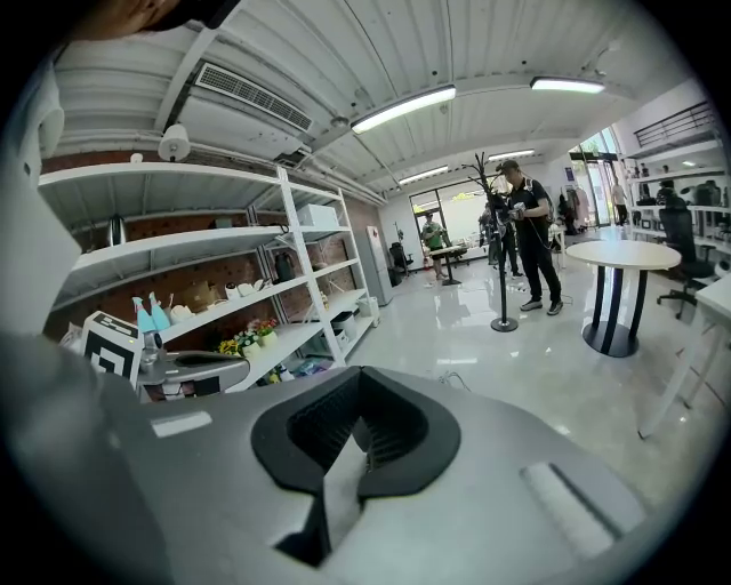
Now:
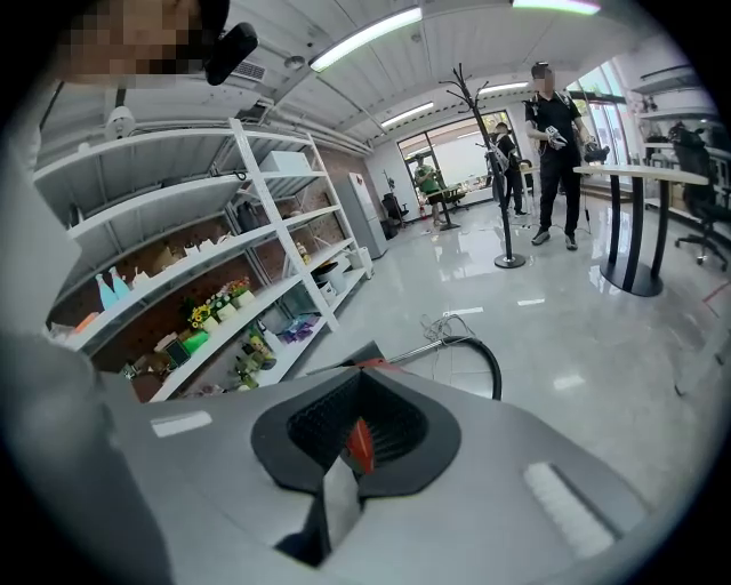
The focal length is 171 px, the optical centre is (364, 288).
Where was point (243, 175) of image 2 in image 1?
[286, 228]
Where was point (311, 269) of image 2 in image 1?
[331, 317]
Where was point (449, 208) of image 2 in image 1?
[451, 262]
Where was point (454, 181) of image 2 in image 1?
[457, 236]
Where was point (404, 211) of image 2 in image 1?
[409, 261]
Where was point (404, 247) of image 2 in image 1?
[408, 297]
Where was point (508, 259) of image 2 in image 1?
[503, 323]
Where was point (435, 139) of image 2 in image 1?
[443, 196]
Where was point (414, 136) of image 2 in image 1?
[425, 192]
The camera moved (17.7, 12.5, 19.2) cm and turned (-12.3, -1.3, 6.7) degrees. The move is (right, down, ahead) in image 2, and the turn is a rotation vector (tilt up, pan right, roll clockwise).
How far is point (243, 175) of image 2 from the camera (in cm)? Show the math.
Same point in image 1: (286, 228)
Lens distortion: too large to triangulate
Estimated depth ≈ 86.4 cm
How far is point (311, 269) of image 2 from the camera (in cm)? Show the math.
Same point in image 1: (331, 317)
Lens distortion: small
Corrected for the turn = (331, 317) rotated by (12.3, 1.3, -6.7) degrees = (337, 283)
Disparity in x = 337 - 311 = 26 px
Pixels from centre = 337 - 364 = -27 px
Depth = (focal length × move right - pixels from centre × move ahead) / disparity = (171 × 17.7 - (-27) × 19.2) / 26 = (3026.7 - (-518.4)) / 26 = 3545.1 / 26 = 136.3 cm
